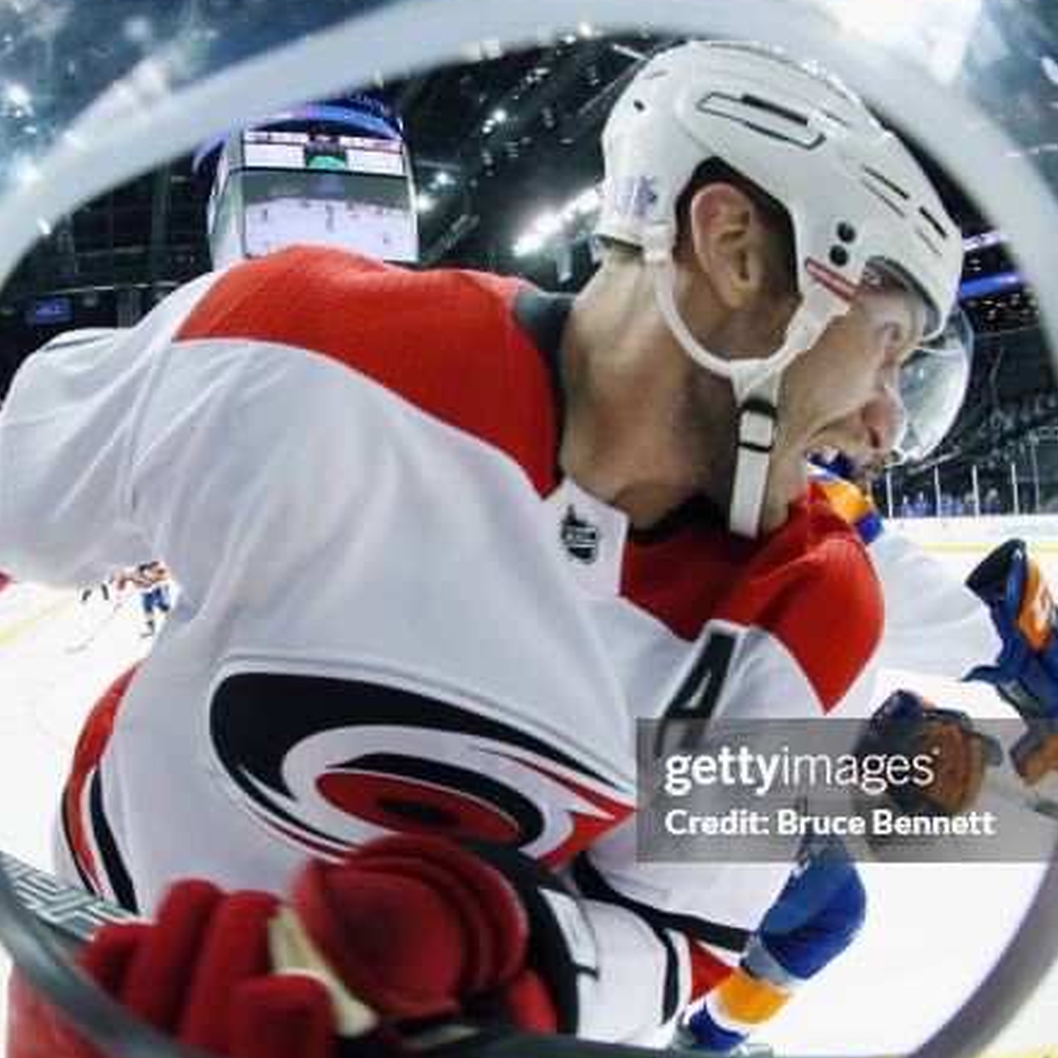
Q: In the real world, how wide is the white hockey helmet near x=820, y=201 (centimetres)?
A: 17.2 cm
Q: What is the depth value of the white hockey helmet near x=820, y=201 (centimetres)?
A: 59.3 cm
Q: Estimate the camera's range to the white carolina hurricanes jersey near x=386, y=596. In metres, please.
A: 0.662 m
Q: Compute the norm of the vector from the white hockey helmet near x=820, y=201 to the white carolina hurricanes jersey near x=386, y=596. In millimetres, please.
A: 350 mm
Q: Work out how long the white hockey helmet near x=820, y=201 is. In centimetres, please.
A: 27.9 cm
